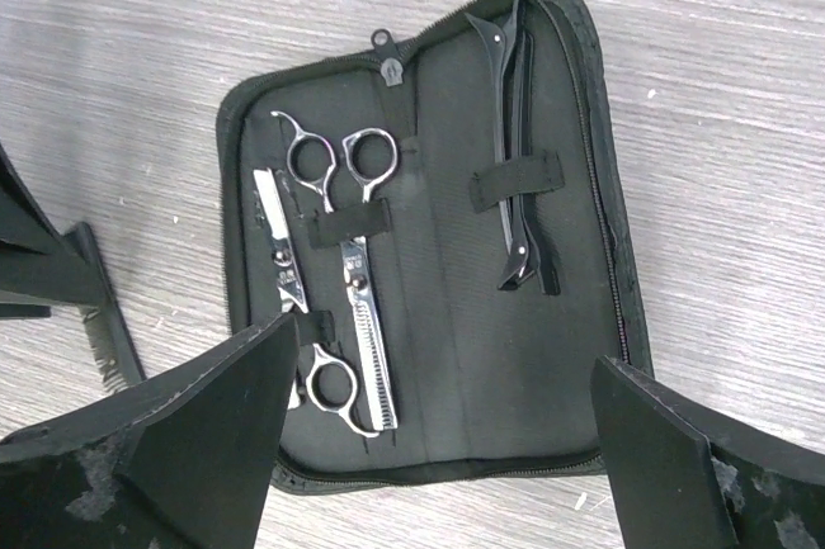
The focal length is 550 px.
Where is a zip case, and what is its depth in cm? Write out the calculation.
Location: (499, 316)
Endpoints: (390, 35), (463, 478)
Apparent size = √((463 − 390)² + (478 − 35)²) = 449 px
Physical size ≈ 21.8 cm
Depth = focal length × physical size / apparent size = 550 × 21.8 / 449 = 26.7 cm
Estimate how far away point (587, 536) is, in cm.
25.5
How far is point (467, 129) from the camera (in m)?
0.256
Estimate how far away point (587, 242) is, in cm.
23.1
